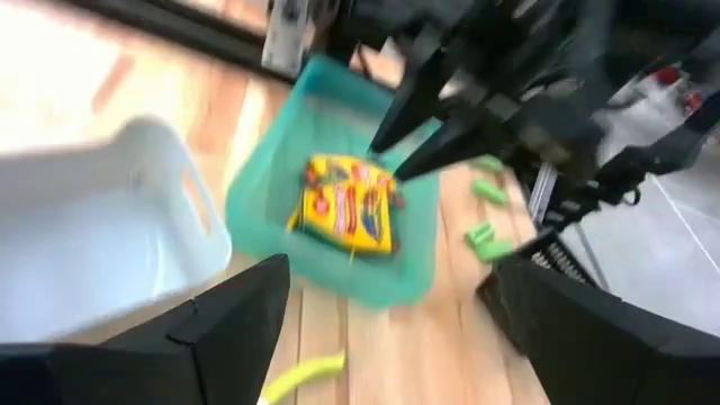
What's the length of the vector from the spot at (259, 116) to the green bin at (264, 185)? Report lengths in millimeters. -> Close to 102 millimeters.
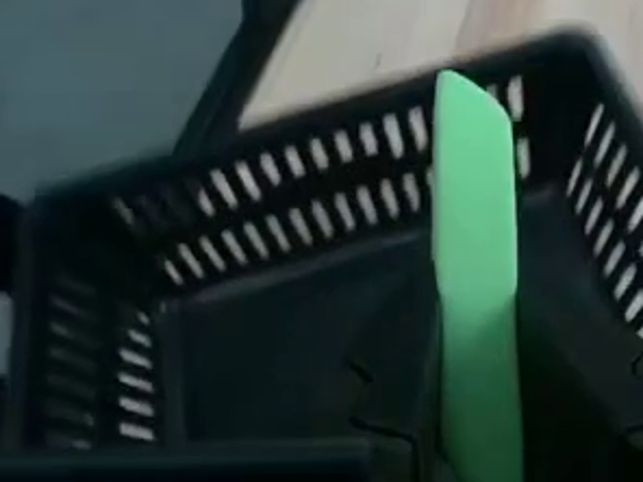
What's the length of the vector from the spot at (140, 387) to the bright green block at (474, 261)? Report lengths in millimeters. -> Close to 139 millimeters.
